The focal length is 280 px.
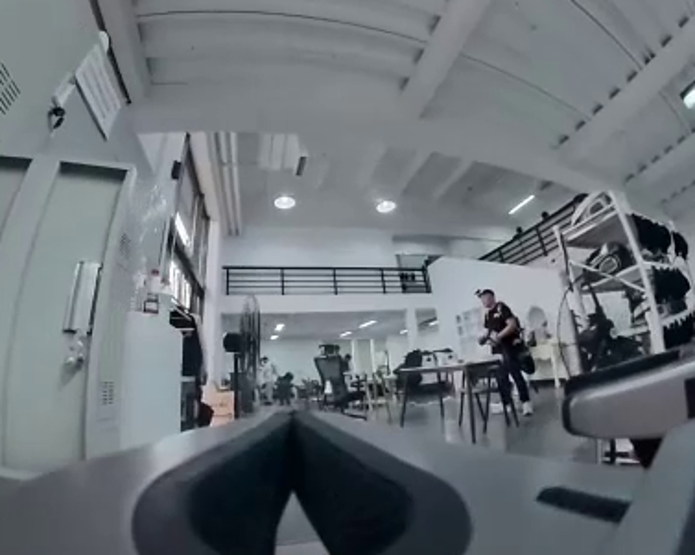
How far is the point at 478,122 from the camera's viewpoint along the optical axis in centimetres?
216.9

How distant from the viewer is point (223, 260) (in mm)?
4579

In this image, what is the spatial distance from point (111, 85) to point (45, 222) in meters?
0.586

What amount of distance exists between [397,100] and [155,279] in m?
2.011

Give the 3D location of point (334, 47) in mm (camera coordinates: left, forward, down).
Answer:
(16, 1473, -1450)

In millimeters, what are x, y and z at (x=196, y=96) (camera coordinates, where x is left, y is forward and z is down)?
(934, 1449, -1206)

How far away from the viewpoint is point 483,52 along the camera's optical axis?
1.598m

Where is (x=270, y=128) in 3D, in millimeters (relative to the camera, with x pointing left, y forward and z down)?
(490, 1697, -1020)

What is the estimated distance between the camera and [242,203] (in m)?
4.627

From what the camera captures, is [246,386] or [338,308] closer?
[246,386]

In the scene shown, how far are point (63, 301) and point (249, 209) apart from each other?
16.031ft

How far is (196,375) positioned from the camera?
2128 mm

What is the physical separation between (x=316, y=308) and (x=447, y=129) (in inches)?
134.88

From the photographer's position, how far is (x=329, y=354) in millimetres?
3647

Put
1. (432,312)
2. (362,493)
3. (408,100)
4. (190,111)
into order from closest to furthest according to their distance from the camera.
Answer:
(362,493) < (190,111) < (408,100) < (432,312)

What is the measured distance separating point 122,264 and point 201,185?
4635 mm

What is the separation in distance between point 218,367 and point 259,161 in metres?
3.536

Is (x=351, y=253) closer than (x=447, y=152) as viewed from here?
No

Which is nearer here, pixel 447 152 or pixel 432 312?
pixel 447 152

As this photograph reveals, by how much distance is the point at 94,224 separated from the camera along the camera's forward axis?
10.37 inches

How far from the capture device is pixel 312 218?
5099 millimetres

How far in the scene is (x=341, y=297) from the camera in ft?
15.921

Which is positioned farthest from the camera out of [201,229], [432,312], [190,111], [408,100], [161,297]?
[432,312]
